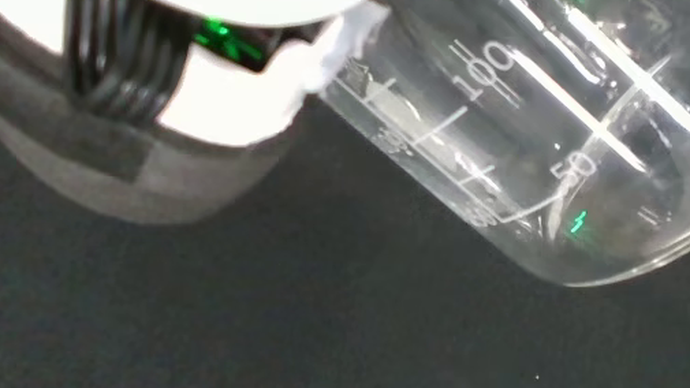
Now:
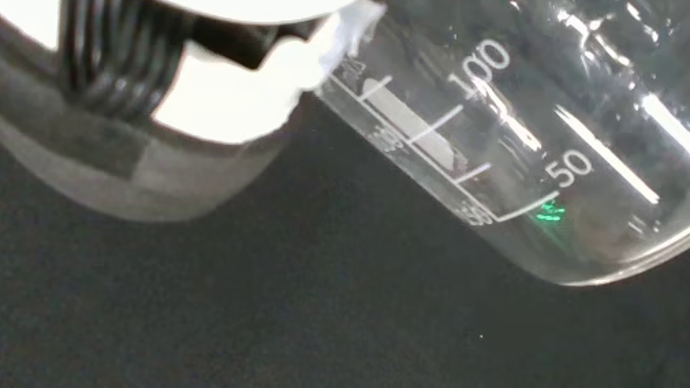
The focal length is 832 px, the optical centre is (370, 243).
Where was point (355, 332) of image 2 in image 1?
[395, 376]
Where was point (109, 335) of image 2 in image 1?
[134, 387]
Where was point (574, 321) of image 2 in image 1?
[643, 357]
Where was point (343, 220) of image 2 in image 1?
[373, 257]
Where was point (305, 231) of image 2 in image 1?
[333, 270]
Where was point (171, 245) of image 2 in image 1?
[193, 291]
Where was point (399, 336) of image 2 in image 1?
[444, 380]
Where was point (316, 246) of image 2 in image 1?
[346, 286]
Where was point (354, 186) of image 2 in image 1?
[382, 221]
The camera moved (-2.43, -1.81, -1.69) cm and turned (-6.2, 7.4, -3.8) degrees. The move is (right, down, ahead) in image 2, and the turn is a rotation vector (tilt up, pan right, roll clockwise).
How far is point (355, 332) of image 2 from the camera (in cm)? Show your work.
Same point in image 1: (395, 376)
Lens distortion: small
With the camera's turn undone = (395, 376) rotated by (6.2, -7.4, 3.8) degrees = (282, 283)
Disparity in x = 282 - 355 = -73 px
Pixels from centre = 282 - 370 = -88 px
Depth = (focal length * move right - pixels from centre * move ahead) / disparity = (832 * (-2.43) - (-88) * (-1.69)) / (-73) = (-2021.76 - 148.72) / (-73) = -2170.48 / (-73) = 29.7 cm
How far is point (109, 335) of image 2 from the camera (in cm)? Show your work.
Same point in image 1: (134, 387)
Lens distortion: small
With the camera's turn undone = (134, 387) rotated by (6.2, -7.4, 3.8) degrees = (10, 280)
Disparity in x = 10 - 109 = -99 px
Pixels from centre = 10 - 370 = -360 px
Depth = (focal length * move right - pixels from centre * move ahead) / disparity = (832 * (-2.43) - (-360) * (-1.69)) / (-99) = (-2021.76 - 608.4) / (-99) = -2630.16 / (-99) = 26.6 cm
